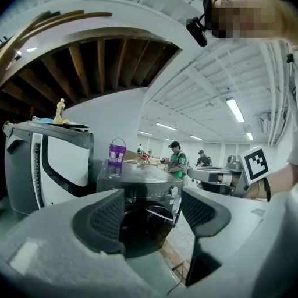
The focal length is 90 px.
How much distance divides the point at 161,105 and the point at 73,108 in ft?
8.376

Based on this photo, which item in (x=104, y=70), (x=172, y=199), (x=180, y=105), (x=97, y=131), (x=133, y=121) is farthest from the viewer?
(x=180, y=105)

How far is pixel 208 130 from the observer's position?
397.3 cm

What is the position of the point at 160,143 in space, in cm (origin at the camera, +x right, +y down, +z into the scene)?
(92.3, -42.9, 672.6)

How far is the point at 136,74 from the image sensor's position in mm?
1375

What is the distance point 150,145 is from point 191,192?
6.518 metres

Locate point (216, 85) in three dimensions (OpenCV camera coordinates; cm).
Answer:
(142.7, -134.8, 130.8)

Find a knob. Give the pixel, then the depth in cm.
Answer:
[174,191], 57.2 cm

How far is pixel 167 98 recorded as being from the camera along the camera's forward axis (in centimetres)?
236.0

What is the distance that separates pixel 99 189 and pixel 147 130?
5724 millimetres

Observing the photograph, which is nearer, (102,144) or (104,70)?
(104,70)

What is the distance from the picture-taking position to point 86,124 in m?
1.461

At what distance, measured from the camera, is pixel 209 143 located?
5.274 m

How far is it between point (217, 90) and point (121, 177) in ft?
7.932

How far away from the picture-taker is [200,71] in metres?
1.160

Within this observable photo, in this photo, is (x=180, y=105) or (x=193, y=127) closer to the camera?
(x=180, y=105)

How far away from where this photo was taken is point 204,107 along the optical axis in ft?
7.593

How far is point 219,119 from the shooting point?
2634 millimetres
